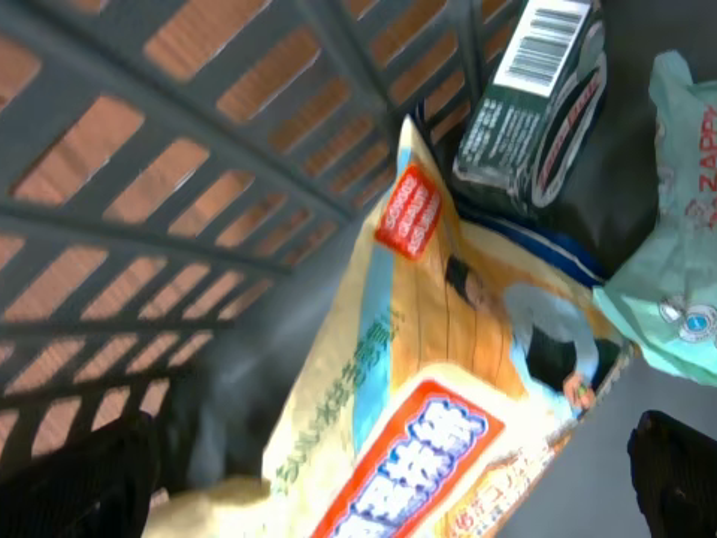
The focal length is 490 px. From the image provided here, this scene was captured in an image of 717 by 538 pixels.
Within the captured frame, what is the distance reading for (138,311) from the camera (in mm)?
159

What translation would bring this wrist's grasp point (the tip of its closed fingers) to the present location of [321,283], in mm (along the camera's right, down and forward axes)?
(-22, -27, 128)

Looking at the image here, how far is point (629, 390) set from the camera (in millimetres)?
192

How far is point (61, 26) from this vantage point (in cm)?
7.3

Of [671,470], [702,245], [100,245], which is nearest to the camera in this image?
[671,470]

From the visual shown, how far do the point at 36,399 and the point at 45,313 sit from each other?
0.047 meters

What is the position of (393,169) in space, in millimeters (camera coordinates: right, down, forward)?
(14, -39, 191)

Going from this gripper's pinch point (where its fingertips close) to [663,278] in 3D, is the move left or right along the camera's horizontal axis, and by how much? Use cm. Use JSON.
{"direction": "right", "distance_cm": 10.1}

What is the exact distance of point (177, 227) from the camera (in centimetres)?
13.5

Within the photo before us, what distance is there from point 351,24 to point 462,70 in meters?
0.061

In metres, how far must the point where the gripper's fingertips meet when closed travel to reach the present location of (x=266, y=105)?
0.080

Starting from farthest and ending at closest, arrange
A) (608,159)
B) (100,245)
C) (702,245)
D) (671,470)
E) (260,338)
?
(260,338) → (608,159) → (702,245) → (100,245) → (671,470)

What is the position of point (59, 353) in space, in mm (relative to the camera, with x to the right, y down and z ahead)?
(-88, 25, 148)

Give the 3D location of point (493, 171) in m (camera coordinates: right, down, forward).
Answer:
(0.044, -0.032, 0.155)

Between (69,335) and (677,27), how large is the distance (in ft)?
0.828

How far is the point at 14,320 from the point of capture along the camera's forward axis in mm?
123

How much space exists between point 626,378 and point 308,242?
0.142 meters

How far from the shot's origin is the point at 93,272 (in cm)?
12.7

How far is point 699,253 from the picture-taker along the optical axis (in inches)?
6.21

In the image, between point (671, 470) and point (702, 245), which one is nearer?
point (671, 470)

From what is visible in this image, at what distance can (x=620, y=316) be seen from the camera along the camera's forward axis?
0.164 m

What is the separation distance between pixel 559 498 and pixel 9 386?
205mm

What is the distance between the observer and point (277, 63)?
4.20 inches

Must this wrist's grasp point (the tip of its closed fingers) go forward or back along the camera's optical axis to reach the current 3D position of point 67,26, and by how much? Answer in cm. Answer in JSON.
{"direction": "back", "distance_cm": 2.1}

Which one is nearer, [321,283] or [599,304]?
[599,304]

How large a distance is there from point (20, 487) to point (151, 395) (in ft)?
0.509

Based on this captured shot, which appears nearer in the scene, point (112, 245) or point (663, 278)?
point (112, 245)
